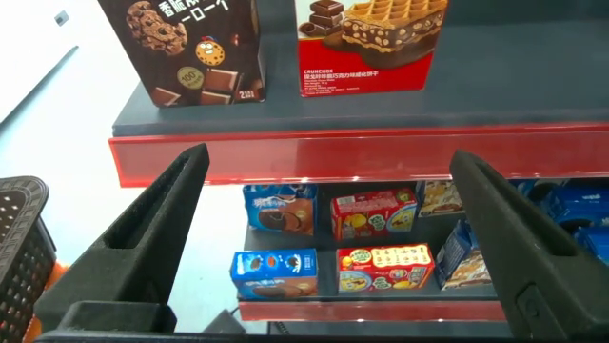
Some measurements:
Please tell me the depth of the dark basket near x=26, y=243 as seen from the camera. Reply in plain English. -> The depth of the dark basket near x=26, y=243 is 9.5 inches.
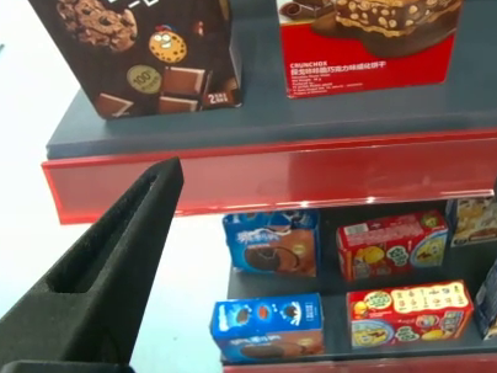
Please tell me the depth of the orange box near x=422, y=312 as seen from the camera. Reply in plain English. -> The depth of the orange box near x=422, y=312 is 18.3 inches.
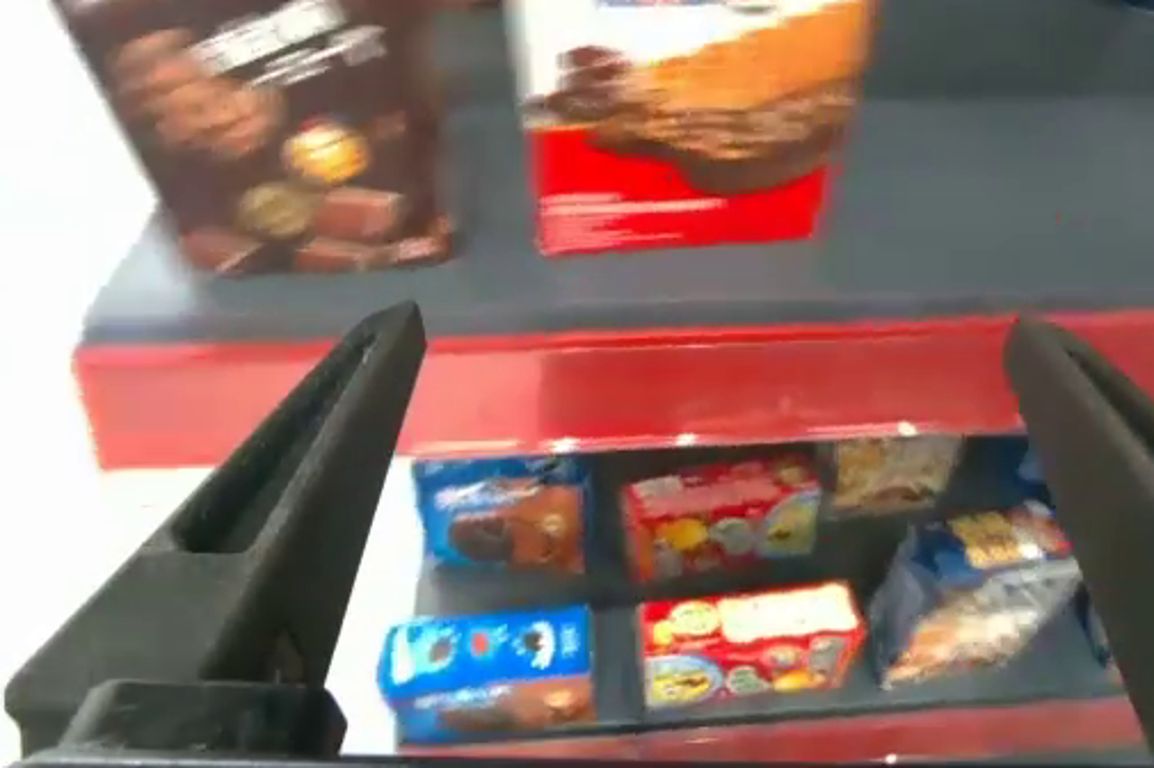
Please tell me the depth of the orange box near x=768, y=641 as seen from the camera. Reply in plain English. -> The depth of the orange box near x=768, y=641 is 18.8 inches.
